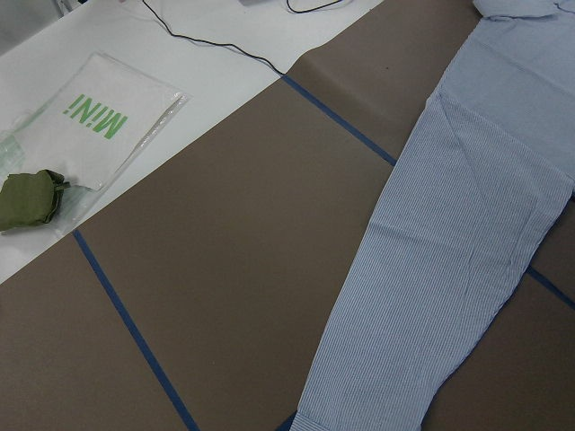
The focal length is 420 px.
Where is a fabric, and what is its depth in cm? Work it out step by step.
Location: (480, 184)
Edge pixels: (381, 196), (525, 268)
Size in pixels = √((525 - 381)² + (268 - 196)²) = 161 px
Real size ≈ 18.5 cm
Distance = focal length · real size / size in pixels = 420 · 18.5 / 161 = 48.3 cm
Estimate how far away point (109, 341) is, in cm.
52.0
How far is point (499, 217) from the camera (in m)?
0.508
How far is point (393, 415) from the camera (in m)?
0.429
